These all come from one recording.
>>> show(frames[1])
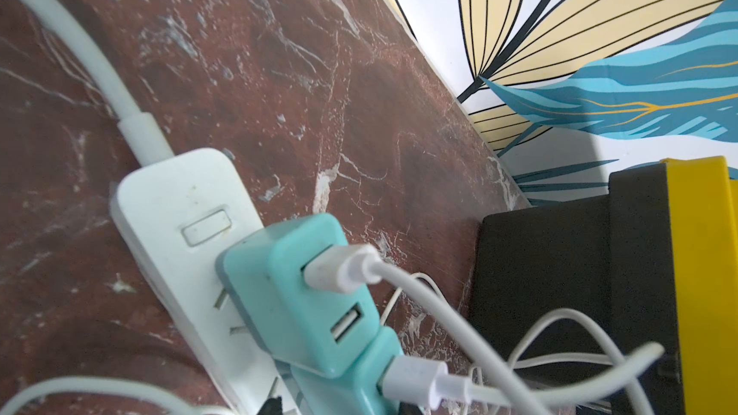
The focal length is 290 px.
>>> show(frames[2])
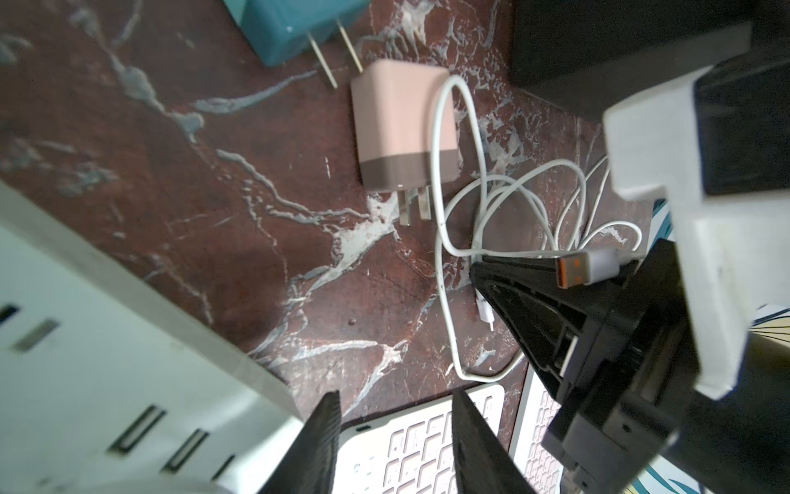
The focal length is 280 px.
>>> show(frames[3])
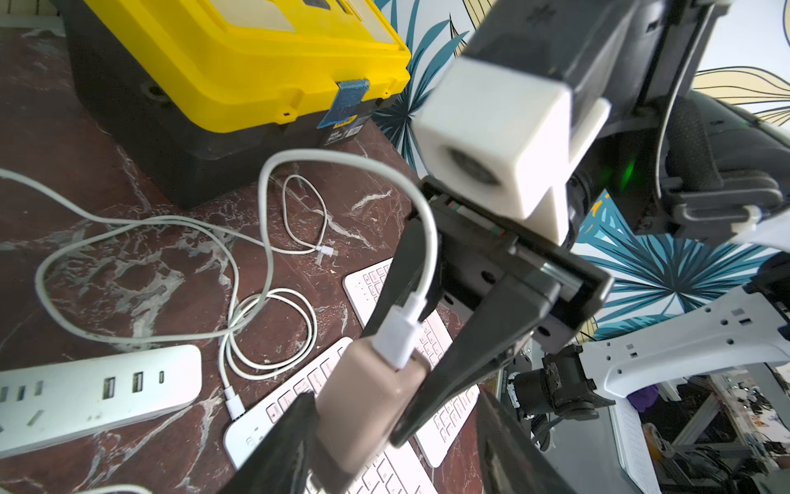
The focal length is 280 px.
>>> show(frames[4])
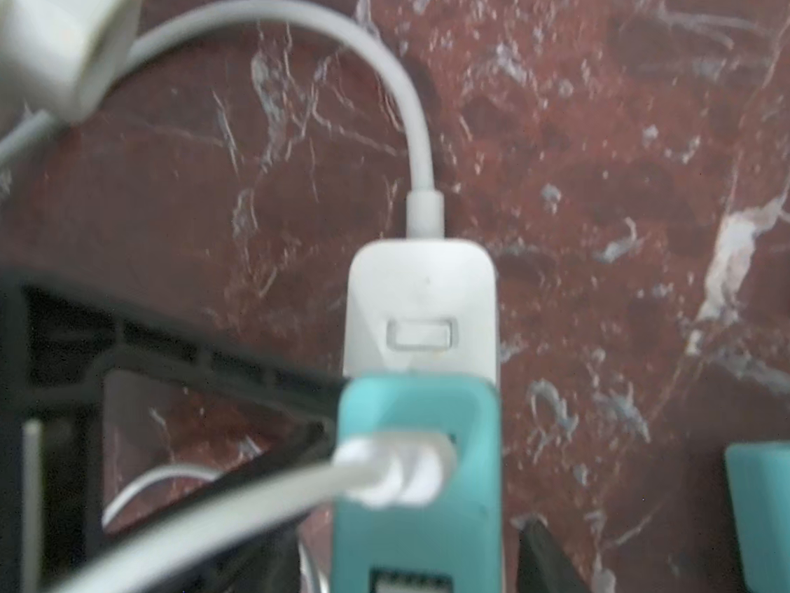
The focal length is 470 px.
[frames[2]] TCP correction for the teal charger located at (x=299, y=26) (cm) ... left: 2.7, up: 10.5
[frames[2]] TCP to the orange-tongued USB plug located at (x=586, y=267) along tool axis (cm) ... 4.4
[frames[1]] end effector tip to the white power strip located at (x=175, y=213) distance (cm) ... 8.2
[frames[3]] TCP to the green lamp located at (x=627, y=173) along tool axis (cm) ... 10.8
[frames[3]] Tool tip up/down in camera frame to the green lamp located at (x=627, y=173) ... up
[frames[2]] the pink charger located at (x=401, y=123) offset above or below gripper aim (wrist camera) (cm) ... up: 7.9
